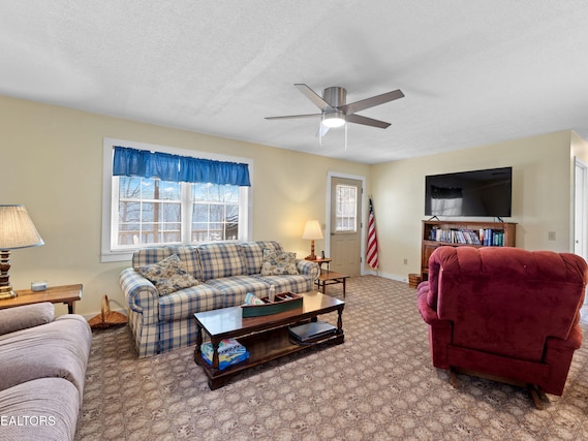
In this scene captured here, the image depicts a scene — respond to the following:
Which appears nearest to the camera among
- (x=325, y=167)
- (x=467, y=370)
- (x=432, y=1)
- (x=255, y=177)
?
(x=432, y=1)

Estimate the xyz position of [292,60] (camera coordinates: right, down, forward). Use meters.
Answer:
(-0.01, -1.20, 2.14)

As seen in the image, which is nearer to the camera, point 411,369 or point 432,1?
point 432,1

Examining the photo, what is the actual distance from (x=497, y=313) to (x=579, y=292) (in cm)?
44

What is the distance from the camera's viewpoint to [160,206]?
12.6ft

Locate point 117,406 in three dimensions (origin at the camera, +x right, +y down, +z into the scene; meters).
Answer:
(-1.18, 1.24, 1.89)

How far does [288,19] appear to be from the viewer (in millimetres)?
1716

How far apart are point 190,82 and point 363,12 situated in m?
1.59

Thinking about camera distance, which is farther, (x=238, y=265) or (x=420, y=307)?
(x=238, y=265)

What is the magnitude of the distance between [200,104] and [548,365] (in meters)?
3.63

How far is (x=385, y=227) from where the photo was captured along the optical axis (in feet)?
19.7

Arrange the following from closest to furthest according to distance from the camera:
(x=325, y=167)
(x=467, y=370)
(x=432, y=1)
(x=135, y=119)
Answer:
(x=432, y=1) → (x=467, y=370) → (x=135, y=119) → (x=325, y=167)

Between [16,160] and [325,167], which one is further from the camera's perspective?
[325,167]

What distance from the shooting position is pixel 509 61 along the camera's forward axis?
7.04 feet

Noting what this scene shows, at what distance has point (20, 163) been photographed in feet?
9.62

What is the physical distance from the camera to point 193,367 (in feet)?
7.83

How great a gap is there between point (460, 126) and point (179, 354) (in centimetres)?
413

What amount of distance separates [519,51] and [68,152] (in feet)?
14.1

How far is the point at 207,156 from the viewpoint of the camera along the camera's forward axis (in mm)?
4117

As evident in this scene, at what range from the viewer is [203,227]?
13.8ft

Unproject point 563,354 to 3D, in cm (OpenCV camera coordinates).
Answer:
(173, 86, 184)

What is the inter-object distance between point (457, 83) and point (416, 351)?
8.04 feet

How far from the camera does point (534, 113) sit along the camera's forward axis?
3.16 metres
